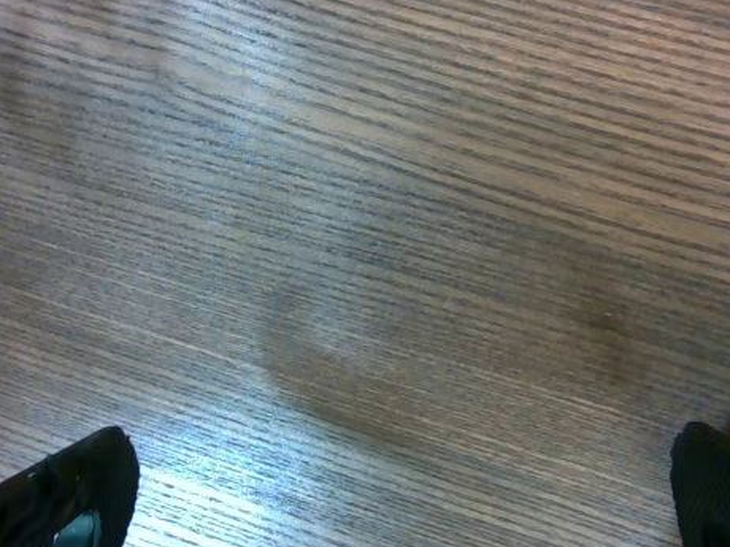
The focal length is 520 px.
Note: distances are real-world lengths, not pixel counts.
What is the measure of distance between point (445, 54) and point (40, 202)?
111mm

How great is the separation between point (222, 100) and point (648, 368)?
11.7 centimetres

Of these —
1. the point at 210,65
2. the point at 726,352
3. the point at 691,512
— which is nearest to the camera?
the point at 691,512

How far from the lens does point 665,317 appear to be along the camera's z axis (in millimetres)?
107

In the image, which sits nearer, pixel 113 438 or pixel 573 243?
pixel 113 438

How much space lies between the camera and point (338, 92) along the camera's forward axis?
0.12 m

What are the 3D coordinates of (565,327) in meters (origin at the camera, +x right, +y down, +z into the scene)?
(0.045, 0.012, 0.112)

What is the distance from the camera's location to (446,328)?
4.65 inches

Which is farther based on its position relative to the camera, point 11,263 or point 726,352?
point 11,263

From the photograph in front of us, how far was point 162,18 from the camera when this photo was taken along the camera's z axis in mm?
131

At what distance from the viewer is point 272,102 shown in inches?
4.94

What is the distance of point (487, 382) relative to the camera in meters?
0.12

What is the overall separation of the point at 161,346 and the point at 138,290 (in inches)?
0.60

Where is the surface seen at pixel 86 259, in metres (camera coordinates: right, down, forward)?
(-0.072, -0.004, 0.139)

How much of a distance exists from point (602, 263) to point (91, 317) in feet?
0.42

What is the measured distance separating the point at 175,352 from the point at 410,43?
0.311ft

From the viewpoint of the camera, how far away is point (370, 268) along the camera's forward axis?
0.12m

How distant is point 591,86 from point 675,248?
0.04 m

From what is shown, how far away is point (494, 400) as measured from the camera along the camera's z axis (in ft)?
0.38

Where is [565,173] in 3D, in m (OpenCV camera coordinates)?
(0.044, -0.022, 0.110)

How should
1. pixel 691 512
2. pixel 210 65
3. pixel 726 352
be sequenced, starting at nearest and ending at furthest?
pixel 691 512 < pixel 726 352 < pixel 210 65

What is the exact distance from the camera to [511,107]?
11.2 cm

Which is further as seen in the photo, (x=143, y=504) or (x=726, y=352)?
(x=143, y=504)
